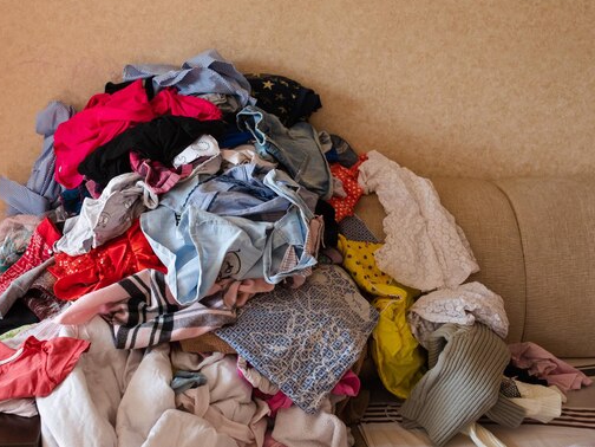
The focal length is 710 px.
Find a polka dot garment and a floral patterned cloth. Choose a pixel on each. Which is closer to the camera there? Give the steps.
Polka dot garment: pixel (348, 188), depth ≈ 165.1 cm
Floral patterned cloth: pixel (305, 334), depth ≈ 135.7 cm
Compare the depths: 135.7 < 165.1
Closer to the camera: floral patterned cloth
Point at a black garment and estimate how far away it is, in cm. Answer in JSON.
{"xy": [146, 146], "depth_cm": 143.9}
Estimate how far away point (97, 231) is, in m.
1.386
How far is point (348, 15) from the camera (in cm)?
168.1
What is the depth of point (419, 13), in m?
1.700
